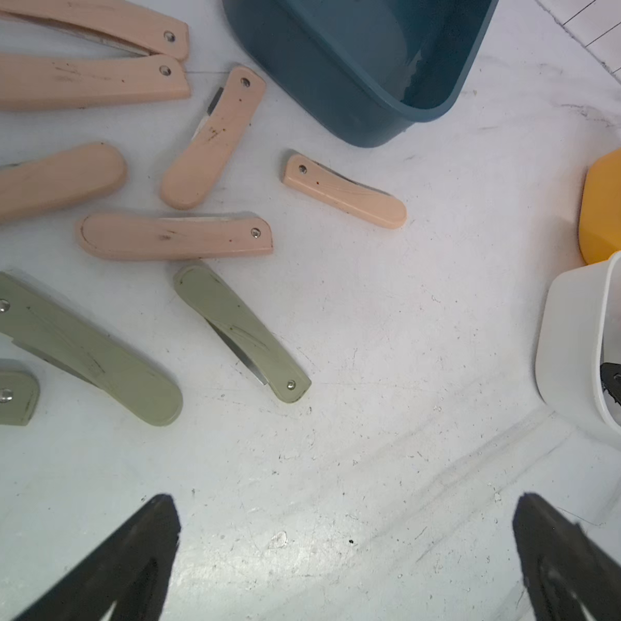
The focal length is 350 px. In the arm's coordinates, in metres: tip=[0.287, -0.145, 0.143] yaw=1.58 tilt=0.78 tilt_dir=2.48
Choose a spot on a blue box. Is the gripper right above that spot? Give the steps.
Blue box: pixel (360, 81)
Going straight down, the gripper lands at: (222, 427)
Offset right in the image ~ 0.052 m
Offset up in the image ~ 0.179 m
Image right, in the arm's axes = (cos(yaw), sin(yaw)) = (cos(1.58), sin(1.58)) = (-0.009, 1.000)
Image up, in the arm's axes = (-sin(yaw), cos(yaw)) = (-1.000, -0.009)
Move = offset right * image right + offset up * image up = 0.052 * (-0.009, 1.000) + 0.179 * (-1.000, -0.009) = (-0.179, 0.050) m
New position = tip + move = (0.287, -0.145) + (-0.179, 0.050) = (0.108, -0.095) m
Distance to move = sqrt((-0.179)**2 + 0.050**2) = 0.186 m
Lined up (within 0.02 m)? 0.186 >= 0.02, so no
